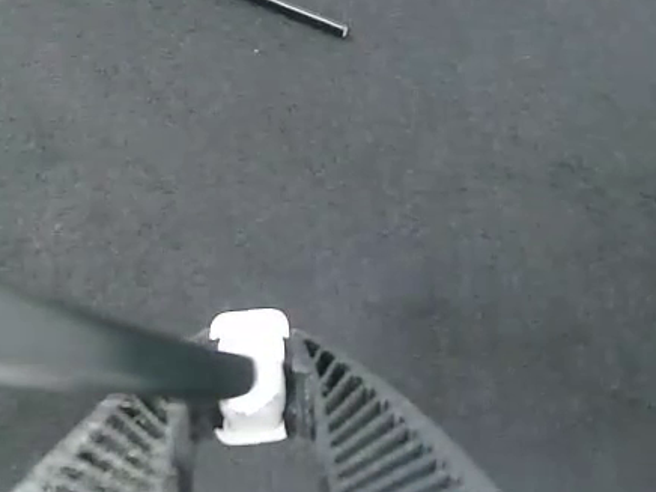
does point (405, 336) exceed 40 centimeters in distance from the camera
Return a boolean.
False

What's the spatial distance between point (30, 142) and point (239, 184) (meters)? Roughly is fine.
0.07 meters.

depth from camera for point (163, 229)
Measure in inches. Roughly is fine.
9 inches.

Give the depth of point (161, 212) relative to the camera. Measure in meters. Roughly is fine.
0.22 meters.

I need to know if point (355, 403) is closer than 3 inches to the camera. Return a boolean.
False

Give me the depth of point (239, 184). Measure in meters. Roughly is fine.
0.23 meters.

